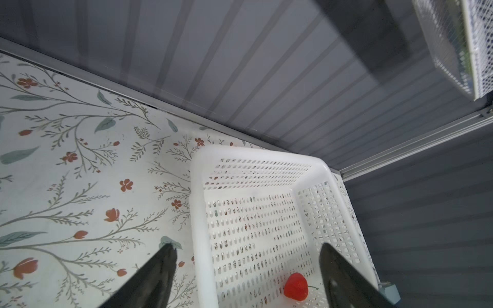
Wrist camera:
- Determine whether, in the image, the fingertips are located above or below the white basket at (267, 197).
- Below
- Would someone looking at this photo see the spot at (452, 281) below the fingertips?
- Yes
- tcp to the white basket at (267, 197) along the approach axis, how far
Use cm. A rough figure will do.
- About 25 cm
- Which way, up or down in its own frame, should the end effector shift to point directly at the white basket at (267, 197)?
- Down
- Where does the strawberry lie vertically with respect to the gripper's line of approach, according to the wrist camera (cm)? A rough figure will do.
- 25 cm down
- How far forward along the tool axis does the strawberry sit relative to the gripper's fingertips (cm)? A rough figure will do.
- About 11 cm
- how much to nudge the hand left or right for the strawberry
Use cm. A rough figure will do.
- 9 cm right
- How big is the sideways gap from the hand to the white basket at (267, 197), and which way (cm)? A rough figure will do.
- 5 cm right
